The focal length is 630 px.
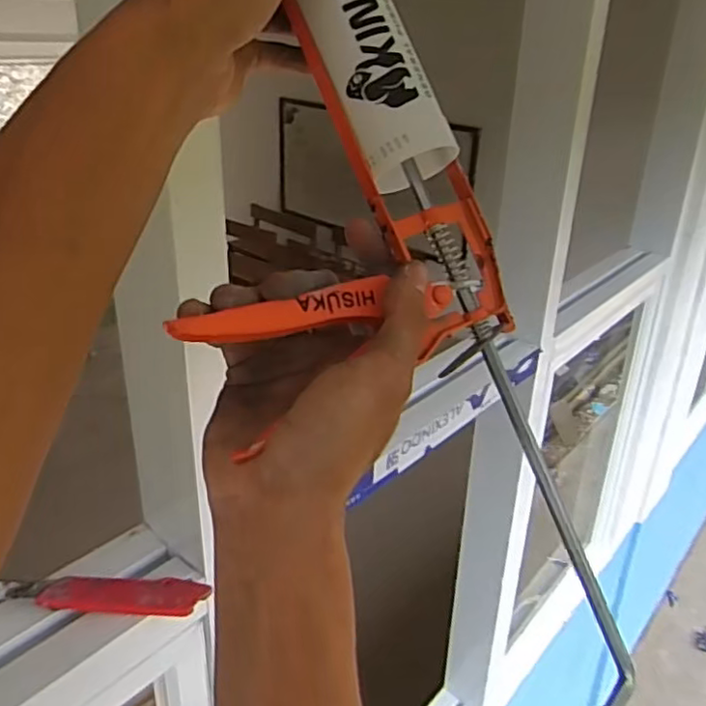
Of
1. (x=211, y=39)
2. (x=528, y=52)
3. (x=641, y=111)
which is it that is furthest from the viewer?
(x=641, y=111)

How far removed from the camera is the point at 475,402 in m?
0.880

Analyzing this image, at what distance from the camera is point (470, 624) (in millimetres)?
1301

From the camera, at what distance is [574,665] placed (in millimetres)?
1997

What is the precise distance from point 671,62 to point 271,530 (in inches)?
51.67

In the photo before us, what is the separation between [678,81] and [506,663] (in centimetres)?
126.0

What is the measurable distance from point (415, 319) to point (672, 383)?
1.592 m

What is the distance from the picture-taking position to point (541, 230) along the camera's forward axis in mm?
914

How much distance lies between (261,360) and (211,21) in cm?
14.6

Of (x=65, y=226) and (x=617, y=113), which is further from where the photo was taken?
(x=617, y=113)

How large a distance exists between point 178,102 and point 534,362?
0.821 m

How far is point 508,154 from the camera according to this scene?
36.00 inches

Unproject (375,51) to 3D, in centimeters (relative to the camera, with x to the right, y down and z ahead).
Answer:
(1.1, -14.2, 28.7)

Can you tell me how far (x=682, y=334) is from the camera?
155.2cm

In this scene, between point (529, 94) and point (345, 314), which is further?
point (529, 94)

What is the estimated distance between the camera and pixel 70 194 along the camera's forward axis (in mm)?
202

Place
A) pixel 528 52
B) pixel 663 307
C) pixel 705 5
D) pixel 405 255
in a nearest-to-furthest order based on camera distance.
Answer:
pixel 405 255
pixel 528 52
pixel 705 5
pixel 663 307

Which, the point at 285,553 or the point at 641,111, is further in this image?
the point at 641,111

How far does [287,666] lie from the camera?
268 mm

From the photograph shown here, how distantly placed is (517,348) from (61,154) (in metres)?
0.856

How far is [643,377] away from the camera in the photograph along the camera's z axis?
1.570 m

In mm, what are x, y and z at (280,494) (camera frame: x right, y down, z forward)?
(-27, 53, 250)

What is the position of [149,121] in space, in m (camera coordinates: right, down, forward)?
(-0.074, -0.085, 0.229)
